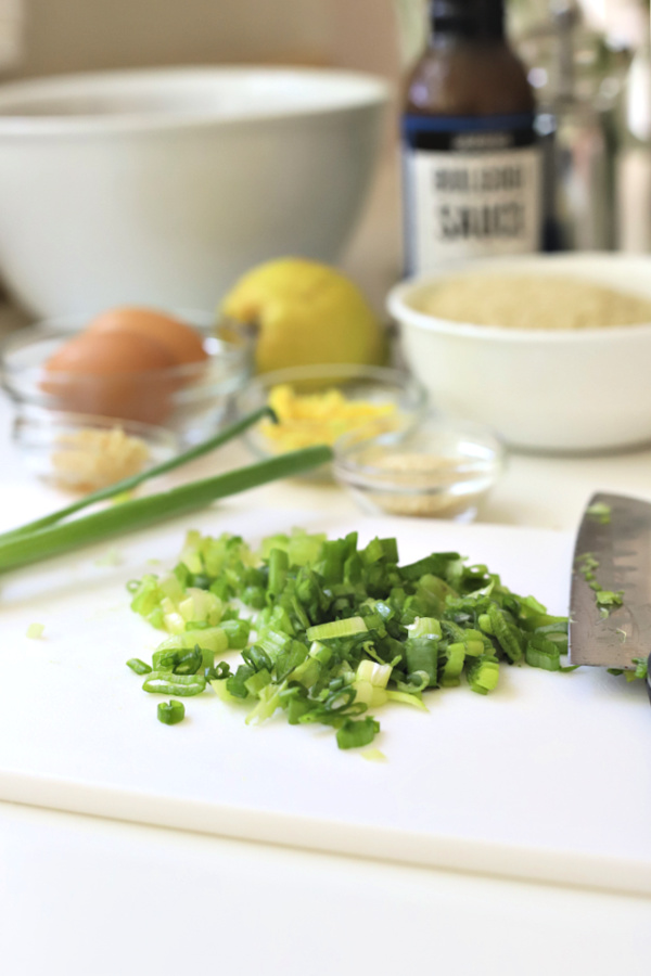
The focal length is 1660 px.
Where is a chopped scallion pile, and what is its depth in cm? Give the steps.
Position in the image: (333, 627)
Edges: (131, 607), (564, 637)
Apparent span = sqrt((564 - 131)^2 + (637 - 607)^2) = 434 px
Physical span: about 13.3 cm
Distance = focal length * physical span / apparent span = 1660 * 13.3 / 434 = 50.9 cm
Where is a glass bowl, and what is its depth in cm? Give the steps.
Position in the image: (327, 405)
Edges: (238, 413), (424, 389)
Apparent span = sqrt((424 - 238)^2 + (413 - 389)^2) = 188 px
Physical span: about 7.6 cm
Distance = focal length * physical span / apparent span = 1660 * 7.6 / 188 = 67.1 cm
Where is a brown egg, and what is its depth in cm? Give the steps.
Position in the image: (112, 376)
Edges: (45, 369), (176, 384)
Apparent span = sqrt((176 - 45)^2 + (384 - 369)^2) = 132 px
Physical span: about 5.2 cm
Distance = focal length * physical span / apparent span = 1660 * 5.2 / 132 = 65.4 cm
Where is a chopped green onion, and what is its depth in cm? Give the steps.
Position in the image: (174, 684)
Edges: (144, 683), (205, 684)
Apparent span = sqrt((205 - 144)^2 + (684 - 683)^2) = 61 px
Physical span: about 1.8 cm
Distance = focal length * physical span / apparent span = 1660 * 1.8 / 61 = 49.0 cm
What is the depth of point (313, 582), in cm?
51.4
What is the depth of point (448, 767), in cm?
46.3
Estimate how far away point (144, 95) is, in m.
0.90
